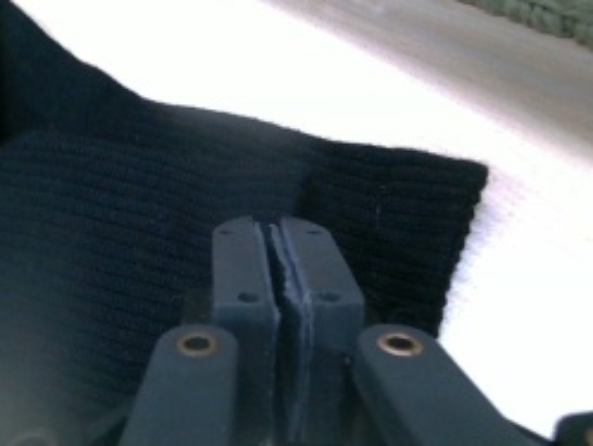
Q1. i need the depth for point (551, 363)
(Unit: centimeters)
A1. 10.7 cm

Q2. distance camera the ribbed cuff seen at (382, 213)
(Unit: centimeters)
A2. 10.2 cm

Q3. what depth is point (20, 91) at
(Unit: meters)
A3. 0.154 m

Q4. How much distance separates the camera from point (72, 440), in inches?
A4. 2.1 in

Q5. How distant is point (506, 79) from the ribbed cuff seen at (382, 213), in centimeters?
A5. 5.7 cm

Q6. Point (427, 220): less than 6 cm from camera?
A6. nope

